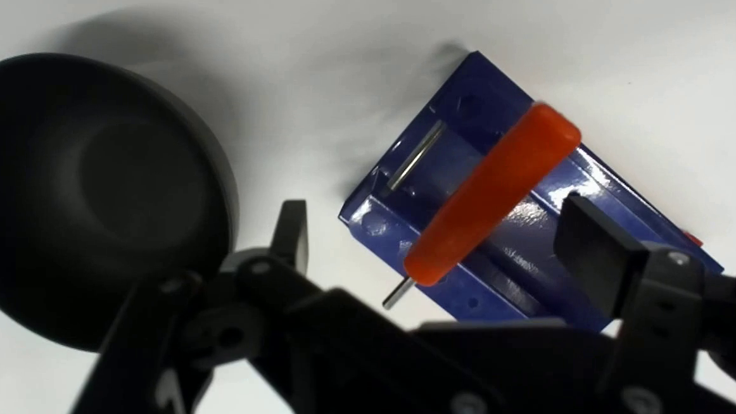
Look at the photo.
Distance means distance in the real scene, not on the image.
[request] Between the spot at (x=119, y=358) and the spot at (x=290, y=352), what's the distance?
[reply] 0.032 meters
[request] Estimate depth: the spot at (x=119, y=358).
[reply] 0.084 meters
[request] Who's closer to the camera, the spot at (x=448, y=183) or the spot at (x=290, y=352)?
[reply] the spot at (x=290, y=352)
[request] If I'm looking through this camera, how far away is the spot at (x=289, y=110)?
[reply] 0.329 meters
